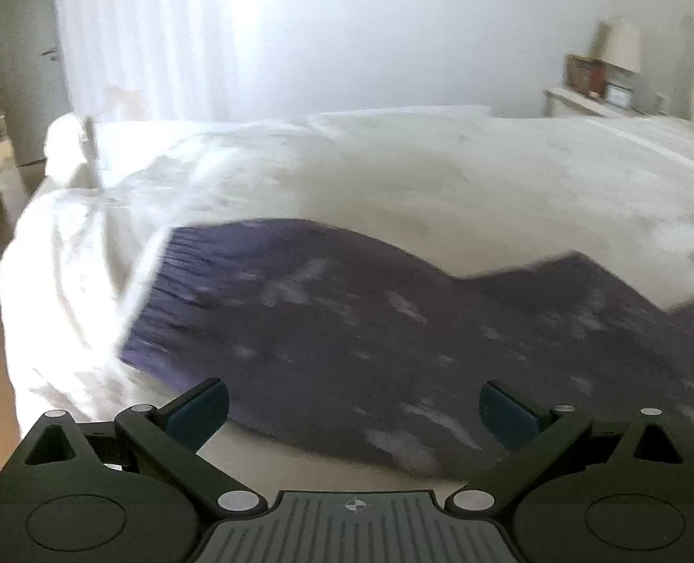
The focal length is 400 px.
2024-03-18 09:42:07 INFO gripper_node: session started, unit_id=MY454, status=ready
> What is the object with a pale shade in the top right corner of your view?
It looks like a small table lamp.
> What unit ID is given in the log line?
MY454
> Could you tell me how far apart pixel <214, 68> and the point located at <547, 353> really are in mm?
~1202 mm
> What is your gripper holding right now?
The gripper isn't holding anything; its fingers are open and apart.
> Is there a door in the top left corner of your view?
Yes, there is.
